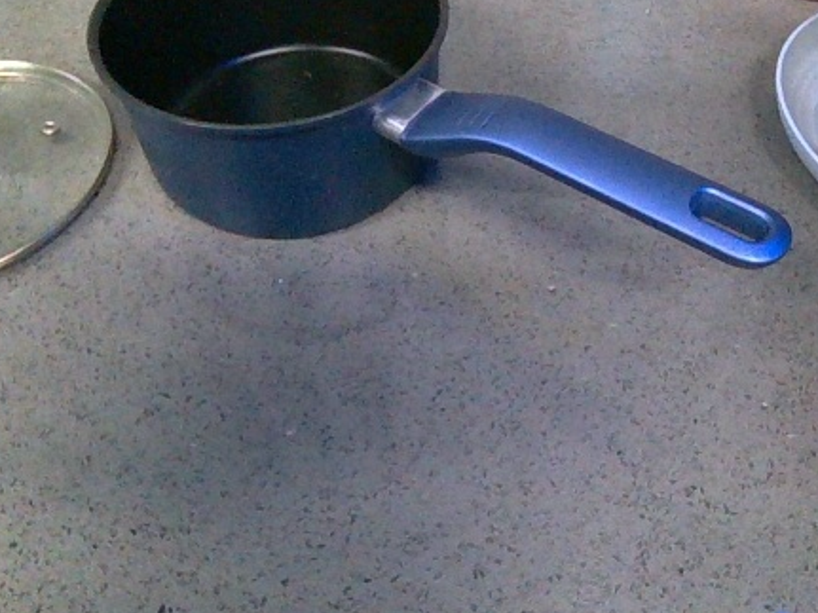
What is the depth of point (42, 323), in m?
0.350
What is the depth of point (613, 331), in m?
0.352
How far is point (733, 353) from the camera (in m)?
0.348
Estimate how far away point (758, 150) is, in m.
0.435
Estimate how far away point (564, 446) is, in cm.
31.6
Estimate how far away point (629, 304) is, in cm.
36.4
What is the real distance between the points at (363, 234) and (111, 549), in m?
0.176
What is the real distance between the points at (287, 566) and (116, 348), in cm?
13.4
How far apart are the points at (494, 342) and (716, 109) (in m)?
0.222
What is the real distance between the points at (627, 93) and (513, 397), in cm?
22.2
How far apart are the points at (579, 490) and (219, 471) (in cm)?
14.9
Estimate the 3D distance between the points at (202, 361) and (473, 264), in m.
0.137
